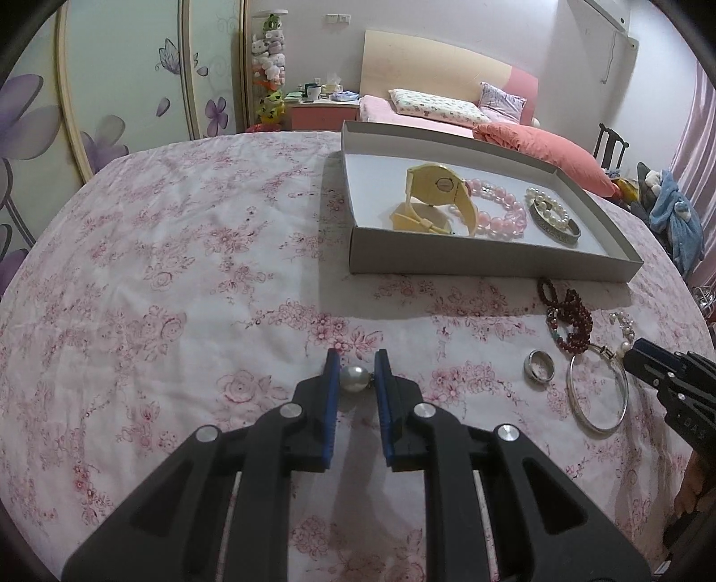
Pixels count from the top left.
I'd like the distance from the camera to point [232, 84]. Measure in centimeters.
135.9 centimeters.
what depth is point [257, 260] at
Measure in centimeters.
It's about 16.7 centimeters away.
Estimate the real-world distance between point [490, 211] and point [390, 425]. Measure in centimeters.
About 22.6 centimeters, straight-line.
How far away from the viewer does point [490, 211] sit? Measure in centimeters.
That's 23.0 centimeters.
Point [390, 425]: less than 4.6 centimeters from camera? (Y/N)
N
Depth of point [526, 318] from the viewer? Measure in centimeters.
About 15.7 centimeters from the camera.
